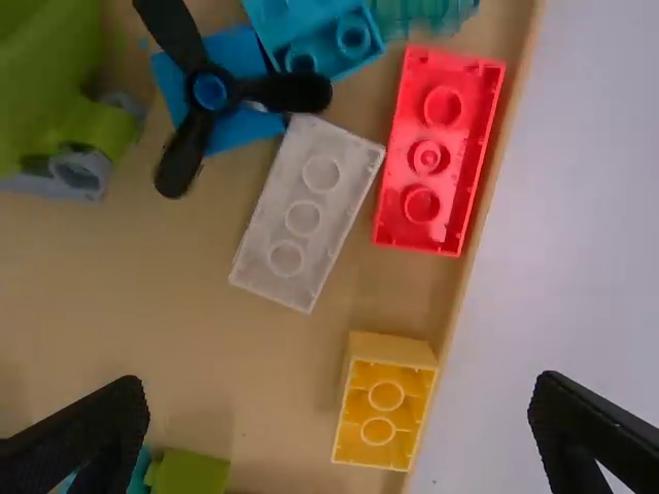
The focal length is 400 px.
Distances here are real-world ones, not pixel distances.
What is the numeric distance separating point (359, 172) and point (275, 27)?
50 mm

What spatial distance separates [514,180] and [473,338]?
67 mm

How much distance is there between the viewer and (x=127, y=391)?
8.7 cm

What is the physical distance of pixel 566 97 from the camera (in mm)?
142

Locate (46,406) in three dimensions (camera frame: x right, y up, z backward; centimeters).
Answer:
(-13.0, -6.9, -17.8)

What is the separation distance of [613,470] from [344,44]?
118mm

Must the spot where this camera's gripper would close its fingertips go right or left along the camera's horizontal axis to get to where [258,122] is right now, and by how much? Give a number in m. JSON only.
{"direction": "left", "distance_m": 0.025}

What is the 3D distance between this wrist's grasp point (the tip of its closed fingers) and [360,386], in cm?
5.5

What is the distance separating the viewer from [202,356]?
0.557 feet

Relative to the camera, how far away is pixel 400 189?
5.47 inches

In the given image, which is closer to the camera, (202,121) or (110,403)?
(110,403)

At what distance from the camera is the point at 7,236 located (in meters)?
0.154

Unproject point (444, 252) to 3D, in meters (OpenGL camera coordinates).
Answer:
(0.037, -0.001, -0.143)

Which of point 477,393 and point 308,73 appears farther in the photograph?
point 477,393

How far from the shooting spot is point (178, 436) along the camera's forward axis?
18.2 centimetres

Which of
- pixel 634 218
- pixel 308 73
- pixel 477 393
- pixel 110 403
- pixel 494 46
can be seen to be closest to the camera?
pixel 110 403

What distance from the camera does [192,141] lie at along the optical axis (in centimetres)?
12.0

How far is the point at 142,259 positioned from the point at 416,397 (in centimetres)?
11.8

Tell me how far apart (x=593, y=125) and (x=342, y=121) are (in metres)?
0.092

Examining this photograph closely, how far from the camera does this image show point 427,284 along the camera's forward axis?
15.9 centimetres

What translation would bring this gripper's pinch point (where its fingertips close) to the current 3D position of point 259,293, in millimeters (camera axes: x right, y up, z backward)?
(-29, 19, -53)

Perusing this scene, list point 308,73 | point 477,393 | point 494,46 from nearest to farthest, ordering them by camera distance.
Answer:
point 308,73
point 494,46
point 477,393

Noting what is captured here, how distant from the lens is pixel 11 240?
0.154m

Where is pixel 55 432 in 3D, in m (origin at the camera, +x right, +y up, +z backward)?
(-0.047, -0.030, -0.066)

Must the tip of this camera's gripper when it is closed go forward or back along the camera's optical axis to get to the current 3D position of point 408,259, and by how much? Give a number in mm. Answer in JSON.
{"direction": "forward", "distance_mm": 61}

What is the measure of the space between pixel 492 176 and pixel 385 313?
0.066m

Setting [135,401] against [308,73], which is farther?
[308,73]
